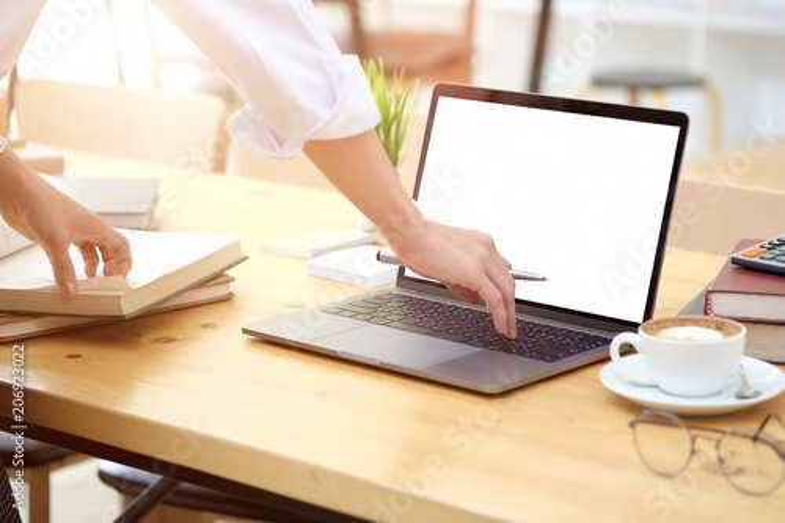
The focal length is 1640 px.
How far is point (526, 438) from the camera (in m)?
1.25
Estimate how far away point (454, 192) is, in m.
1.60
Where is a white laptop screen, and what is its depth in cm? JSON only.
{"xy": [554, 198], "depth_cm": 152.9}
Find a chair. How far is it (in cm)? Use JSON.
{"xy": [124, 123], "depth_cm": 264.2}
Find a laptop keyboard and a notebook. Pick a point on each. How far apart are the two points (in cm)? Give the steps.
Laptop keyboard: pixel (468, 327), depth ≈ 147.4 cm
Notebook: pixel (539, 222), depth ≈ 153.7 cm
Difference across the image ≈ 11.8 cm
Depth difference = 153.7 - 147.4 = 6.3 cm
Straight-line distance = √(difference across the image² + depth difference²) = √(11.8² + 6.3²) = 13.4 cm
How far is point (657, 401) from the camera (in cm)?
127.6
